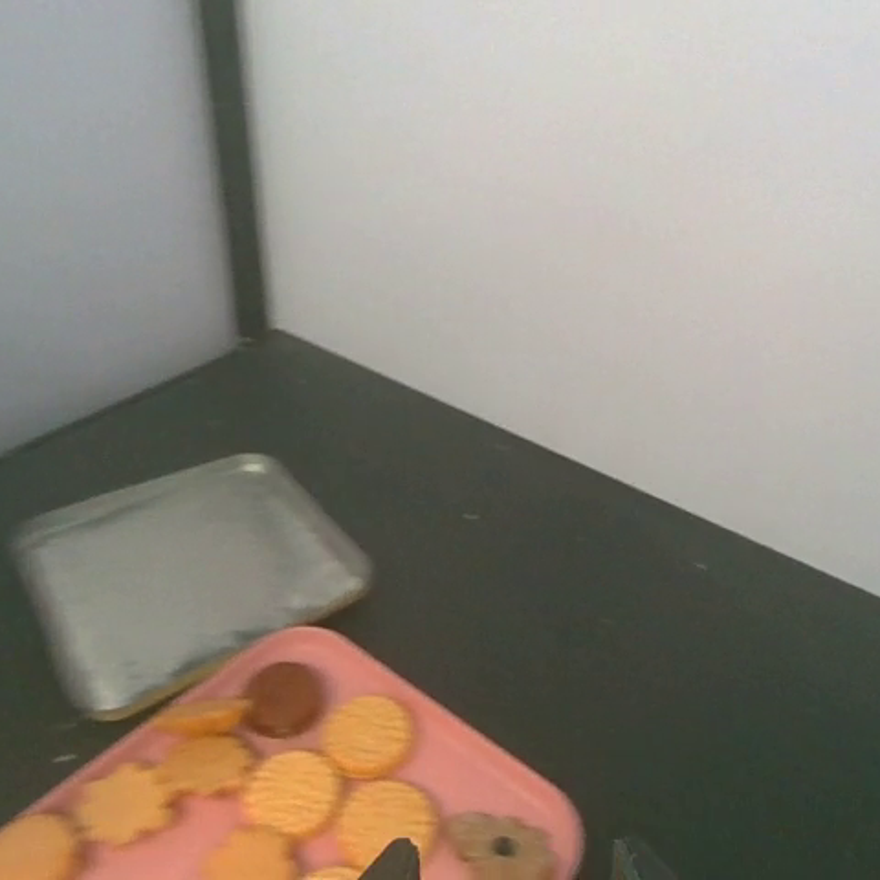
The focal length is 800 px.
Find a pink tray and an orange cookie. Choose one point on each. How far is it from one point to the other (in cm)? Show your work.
Pink tray: at (472, 778), depth ≈ 41.6 cm
Orange cookie: at (369, 723), depth ≈ 42.8 cm
Gap in the image plane ≈ 6.1 cm
Depth gap = 42.8 − 41.6 = 1.2 cm
Straight-line distance = √(gap in the image plane² + depth gap²) = √(6.1² + 1.2²) = 6.2 cm
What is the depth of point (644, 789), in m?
0.42
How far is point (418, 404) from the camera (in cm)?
72.3
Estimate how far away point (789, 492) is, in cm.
58.4
